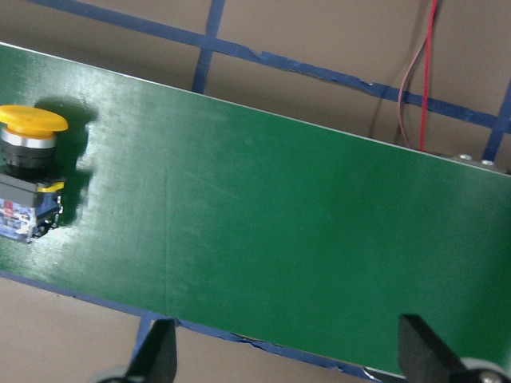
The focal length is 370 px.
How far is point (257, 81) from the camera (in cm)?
29.0
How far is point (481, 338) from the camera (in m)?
0.246
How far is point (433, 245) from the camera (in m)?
0.239
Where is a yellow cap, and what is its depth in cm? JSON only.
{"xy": [27, 121], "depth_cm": 21.5}
